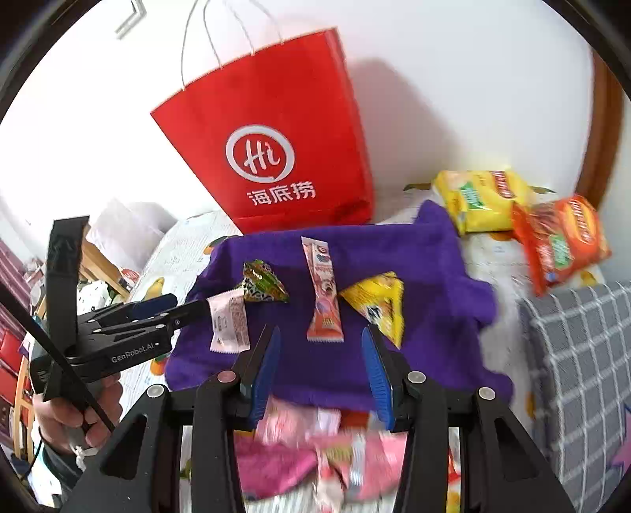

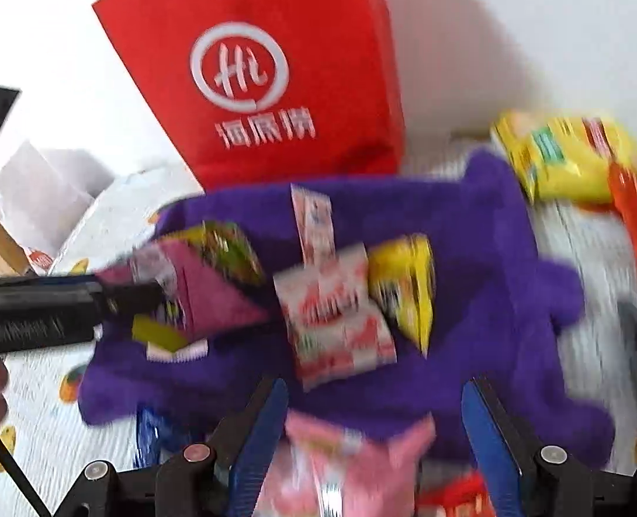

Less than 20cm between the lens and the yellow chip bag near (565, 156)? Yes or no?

no

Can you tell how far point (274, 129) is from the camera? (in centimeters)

31.1

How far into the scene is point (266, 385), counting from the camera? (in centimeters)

10.8

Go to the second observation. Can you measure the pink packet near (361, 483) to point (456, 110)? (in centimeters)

39.2

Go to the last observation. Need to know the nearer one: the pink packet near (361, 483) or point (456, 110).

pink packet near (361, 483)

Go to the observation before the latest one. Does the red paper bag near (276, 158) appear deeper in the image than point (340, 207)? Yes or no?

no

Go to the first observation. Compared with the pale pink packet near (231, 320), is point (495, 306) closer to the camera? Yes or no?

yes

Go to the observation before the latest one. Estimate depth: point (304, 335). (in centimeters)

26.5

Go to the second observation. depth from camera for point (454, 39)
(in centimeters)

31.1

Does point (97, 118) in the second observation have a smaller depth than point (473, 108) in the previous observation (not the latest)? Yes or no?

no

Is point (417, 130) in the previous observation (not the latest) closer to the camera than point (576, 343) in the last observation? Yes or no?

no

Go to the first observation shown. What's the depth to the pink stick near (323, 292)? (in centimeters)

26.5

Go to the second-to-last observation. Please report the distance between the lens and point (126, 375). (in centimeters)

28.8

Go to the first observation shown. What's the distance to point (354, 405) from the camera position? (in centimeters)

18.0

